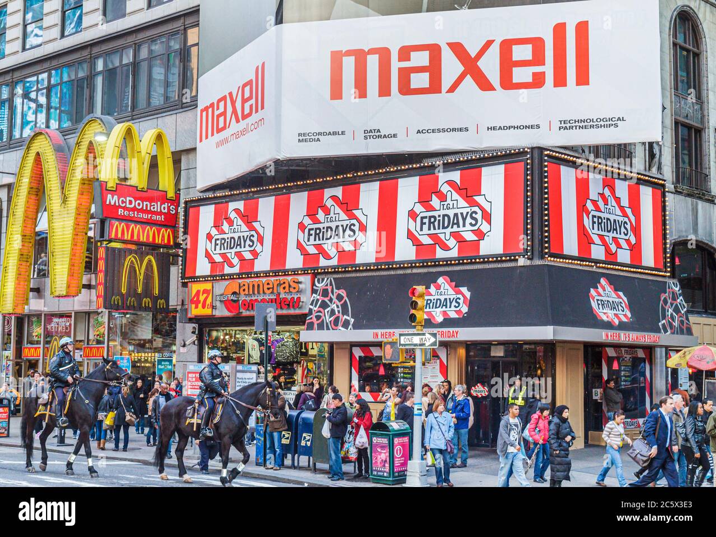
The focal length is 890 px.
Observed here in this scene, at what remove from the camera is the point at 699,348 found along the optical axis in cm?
2357

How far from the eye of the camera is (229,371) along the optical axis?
74.2ft

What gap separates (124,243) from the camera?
3006cm

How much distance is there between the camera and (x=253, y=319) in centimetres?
2933

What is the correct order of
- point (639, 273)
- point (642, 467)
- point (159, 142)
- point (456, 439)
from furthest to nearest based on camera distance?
1. point (159, 142)
2. point (639, 273)
3. point (456, 439)
4. point (642, 467)

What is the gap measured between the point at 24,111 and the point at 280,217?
1777cm

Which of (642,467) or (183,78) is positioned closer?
(642,467)

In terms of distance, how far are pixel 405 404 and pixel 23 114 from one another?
1096 inches

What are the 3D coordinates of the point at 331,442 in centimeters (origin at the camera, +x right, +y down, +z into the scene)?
(-56, 362, 1856)

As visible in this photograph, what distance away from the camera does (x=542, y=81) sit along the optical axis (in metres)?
24.4

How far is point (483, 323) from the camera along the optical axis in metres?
22.4

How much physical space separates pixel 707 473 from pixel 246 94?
703 inches

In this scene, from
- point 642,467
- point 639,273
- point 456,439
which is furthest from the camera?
point 639,273

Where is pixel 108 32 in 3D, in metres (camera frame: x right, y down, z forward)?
(-9.94, -9.39, 35.44)

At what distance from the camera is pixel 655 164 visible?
91.3 feet

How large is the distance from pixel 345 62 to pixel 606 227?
887 cm

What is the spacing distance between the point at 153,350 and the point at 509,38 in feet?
56.8

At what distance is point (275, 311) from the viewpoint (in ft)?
83.1

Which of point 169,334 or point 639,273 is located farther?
point 169,334

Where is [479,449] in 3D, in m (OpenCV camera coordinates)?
(3.23, 4.79, 23.62)

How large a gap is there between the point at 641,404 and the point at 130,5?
78.9 feet

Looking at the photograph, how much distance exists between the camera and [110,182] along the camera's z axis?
29.7 meters
